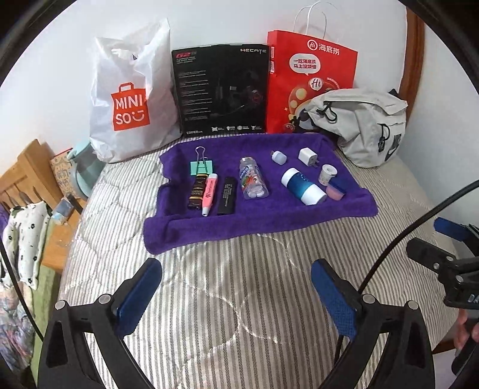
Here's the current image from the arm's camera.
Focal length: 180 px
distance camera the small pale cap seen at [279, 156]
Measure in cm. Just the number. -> 34.6
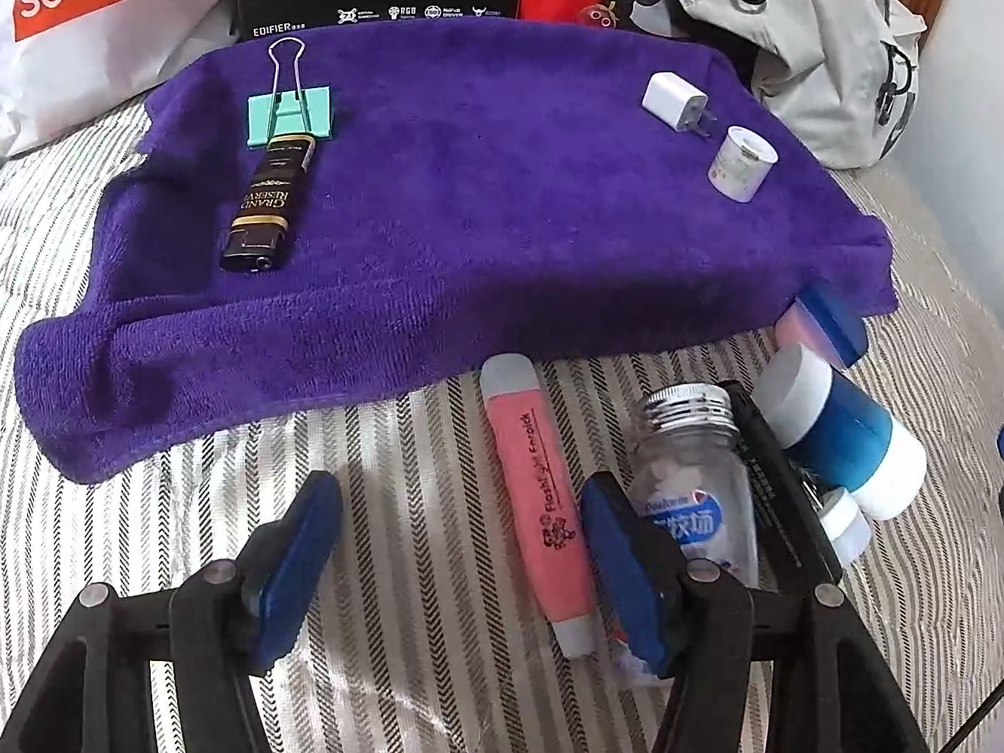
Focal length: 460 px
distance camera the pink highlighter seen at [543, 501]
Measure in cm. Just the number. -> 11.6
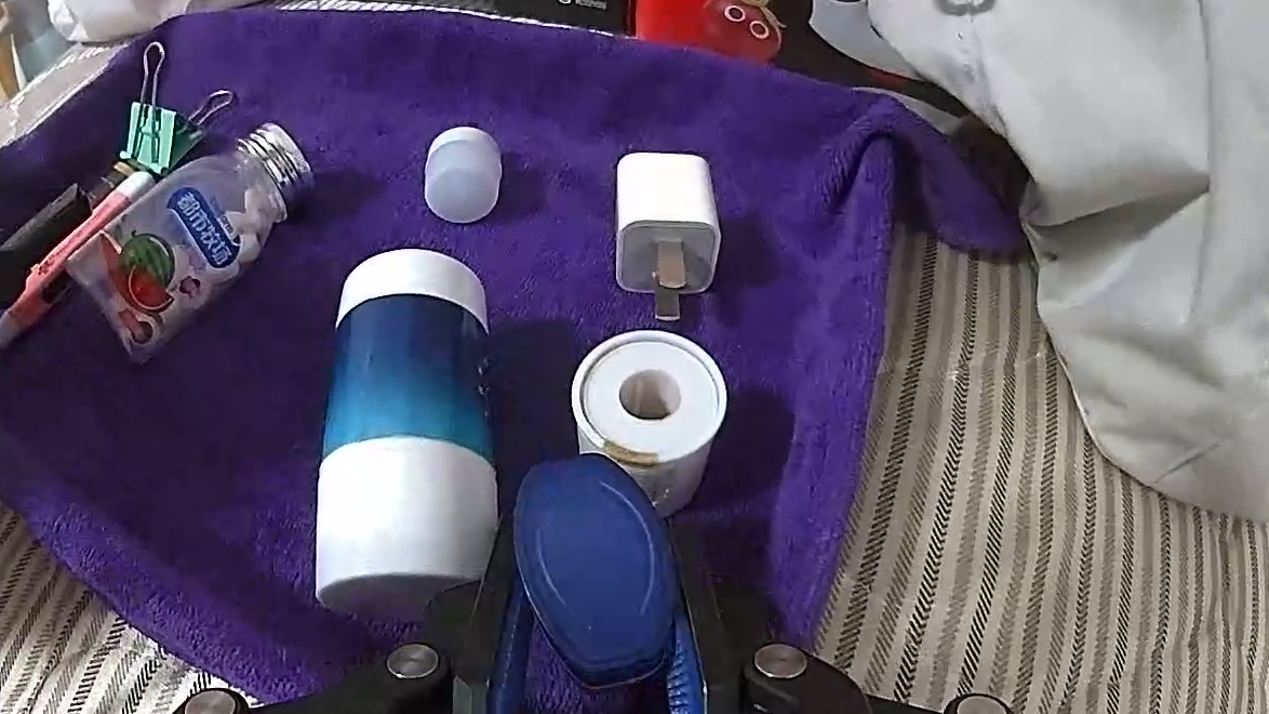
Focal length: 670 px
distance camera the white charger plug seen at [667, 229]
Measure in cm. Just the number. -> 16.2
